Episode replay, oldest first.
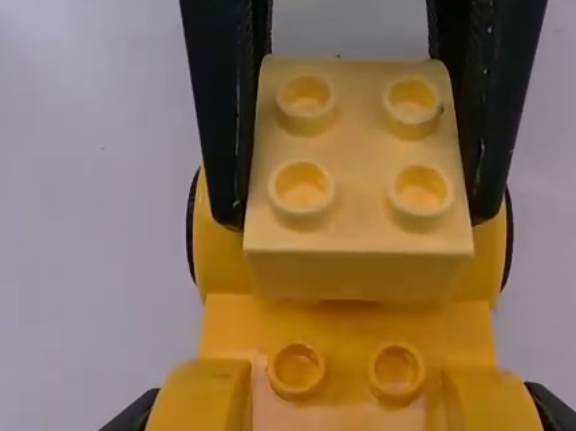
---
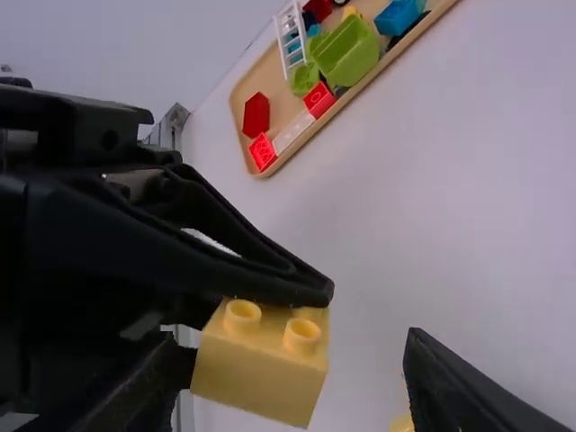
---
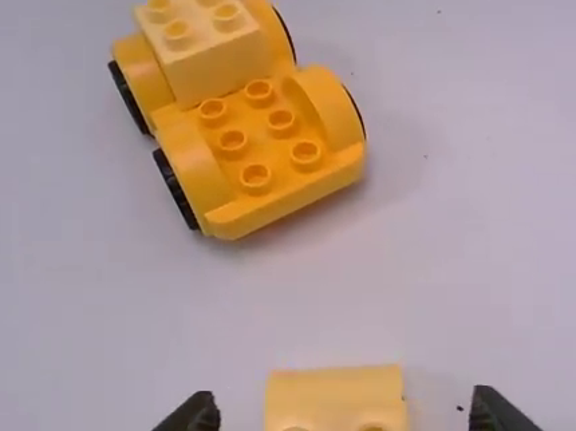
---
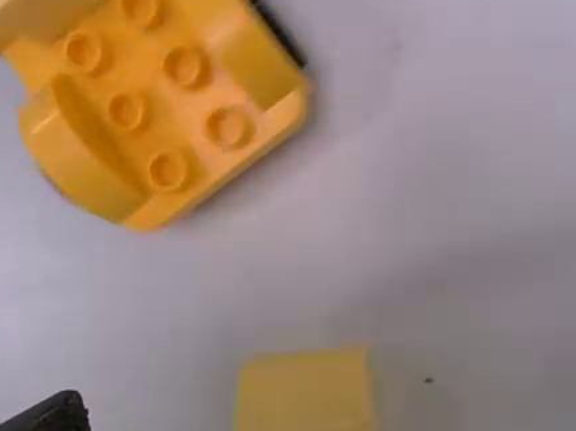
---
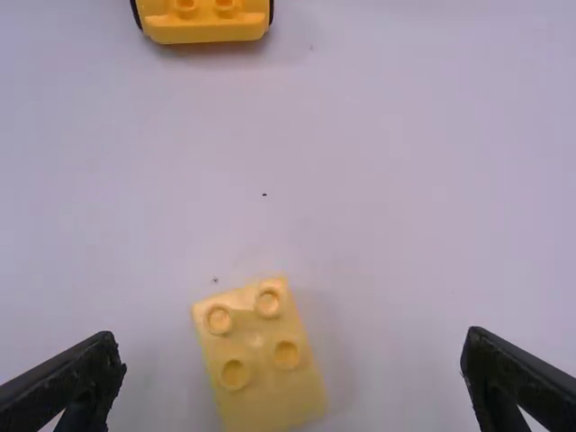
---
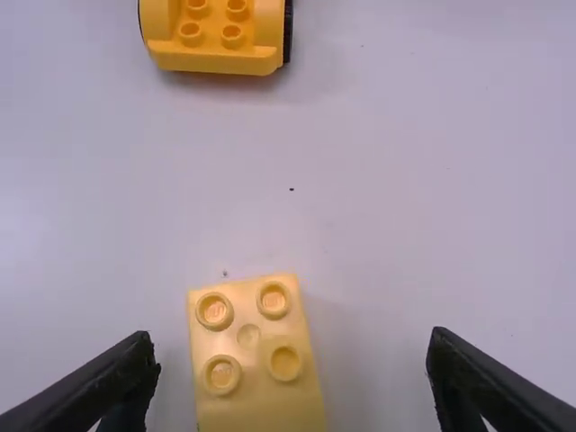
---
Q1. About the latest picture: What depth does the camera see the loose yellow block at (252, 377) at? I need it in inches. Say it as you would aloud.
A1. three inches

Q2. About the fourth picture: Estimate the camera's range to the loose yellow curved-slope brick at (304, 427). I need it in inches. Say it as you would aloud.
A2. five inches

